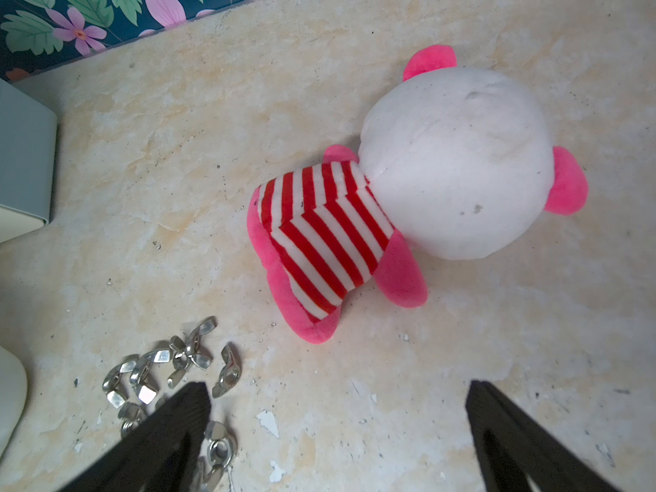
Looking through the camera, the spot at (x=364, y=106) is about 24.8 centimeters away.
Going straight from the spot at (x=556, y=416) to the spot at (x=469, y=276) covers 9.0 centimeters.
The distance from the spot at (x=160, y=333) to the spot at (x=419, y=472) is 21.6 centimeters.
From the lens, the spot at (x=469, y=276) is about 19.7 centimeters away.
Of the spot at (x=556, y=416) and the spot at (x=160, y=333), the camera is farther from the spot at (x=160, y=333).
